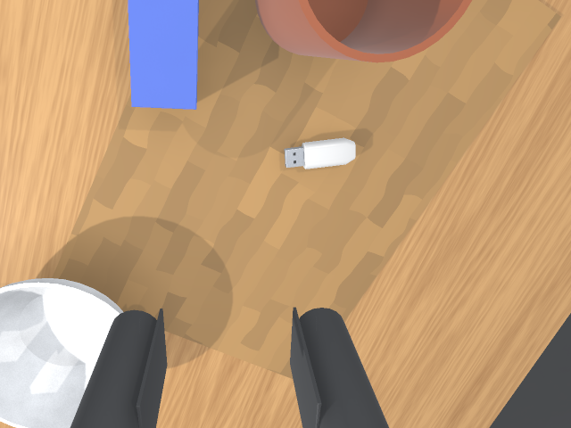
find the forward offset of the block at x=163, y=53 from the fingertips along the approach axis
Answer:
14.7 centimetres from the fingertips.
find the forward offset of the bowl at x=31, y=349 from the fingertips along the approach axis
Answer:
16.7 centimetres from the fingertips.
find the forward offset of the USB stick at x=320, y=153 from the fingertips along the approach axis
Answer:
17.3 centimetres from the fingertips.
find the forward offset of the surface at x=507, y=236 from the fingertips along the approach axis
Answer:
19.2 centimetres from the fingertips.
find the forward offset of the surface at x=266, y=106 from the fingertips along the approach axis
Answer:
18.2 centimetres from the fingertips.
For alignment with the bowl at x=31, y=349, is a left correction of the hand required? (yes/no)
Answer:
Yes
